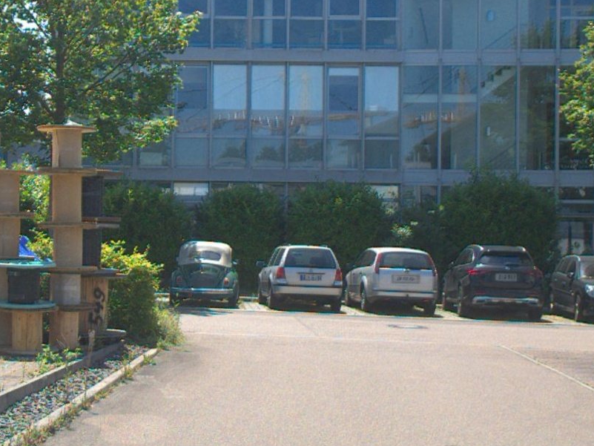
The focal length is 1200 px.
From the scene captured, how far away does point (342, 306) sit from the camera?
30182mm

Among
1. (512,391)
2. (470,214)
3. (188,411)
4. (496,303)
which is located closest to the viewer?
(188,411)

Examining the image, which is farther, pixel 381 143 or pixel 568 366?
pixel 381 143

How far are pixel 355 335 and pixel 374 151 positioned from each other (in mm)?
17752

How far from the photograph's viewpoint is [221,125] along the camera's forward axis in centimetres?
3814

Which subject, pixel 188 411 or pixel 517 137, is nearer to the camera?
pixel 188 411

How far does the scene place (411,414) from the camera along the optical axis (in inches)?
450

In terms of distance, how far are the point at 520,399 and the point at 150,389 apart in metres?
3.89

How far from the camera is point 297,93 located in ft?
126

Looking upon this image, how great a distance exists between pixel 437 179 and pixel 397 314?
11.7 m

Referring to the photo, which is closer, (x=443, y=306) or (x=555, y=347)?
(x=555, y=347)

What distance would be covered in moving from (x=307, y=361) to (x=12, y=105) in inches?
515

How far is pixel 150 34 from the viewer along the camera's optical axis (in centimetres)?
2932

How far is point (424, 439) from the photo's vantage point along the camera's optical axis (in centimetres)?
996

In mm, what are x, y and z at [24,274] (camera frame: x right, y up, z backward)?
(-3377, -618, -14639)

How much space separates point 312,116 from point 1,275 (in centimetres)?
2377

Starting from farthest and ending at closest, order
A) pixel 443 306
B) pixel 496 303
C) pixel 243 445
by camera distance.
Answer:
1. pixel 443 306
2. pixel 496 303
3. pixel 243 445

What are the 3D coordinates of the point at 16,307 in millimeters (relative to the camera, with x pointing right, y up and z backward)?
(-3445, -994, -14460)

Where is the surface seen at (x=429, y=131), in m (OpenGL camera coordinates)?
(4.48, 2.97, -41.88)

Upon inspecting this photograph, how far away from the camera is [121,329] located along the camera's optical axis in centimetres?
1756

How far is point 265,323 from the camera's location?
23.3 metres

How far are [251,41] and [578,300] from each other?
46.6 feet

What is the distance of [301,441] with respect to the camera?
9.70 m
